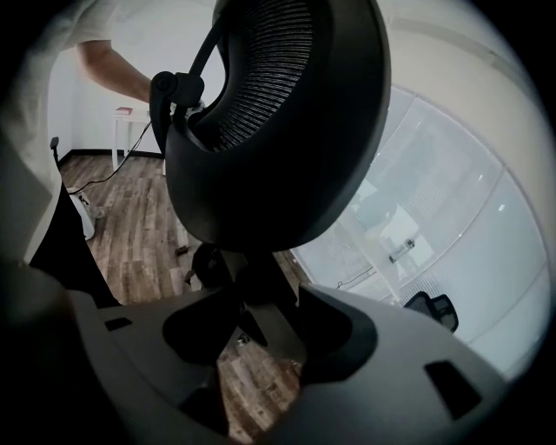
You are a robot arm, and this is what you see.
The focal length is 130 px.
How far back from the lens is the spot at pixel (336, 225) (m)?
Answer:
1.37 m
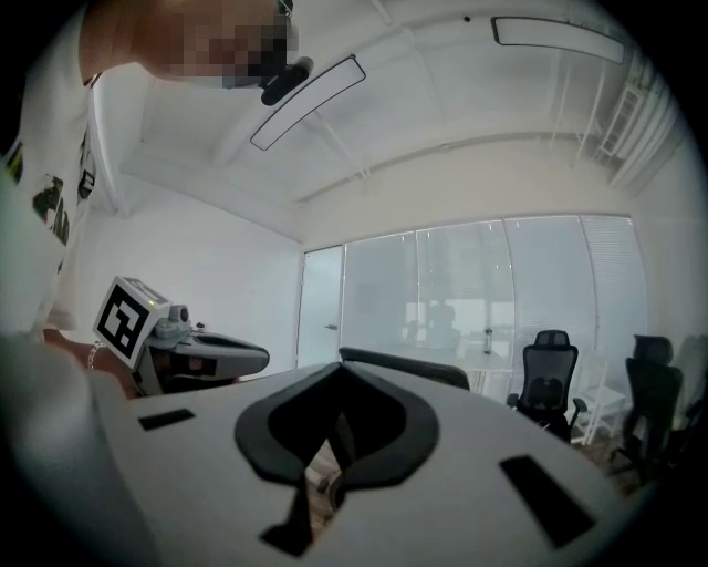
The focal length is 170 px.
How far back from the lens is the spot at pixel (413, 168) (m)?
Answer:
2.22 m
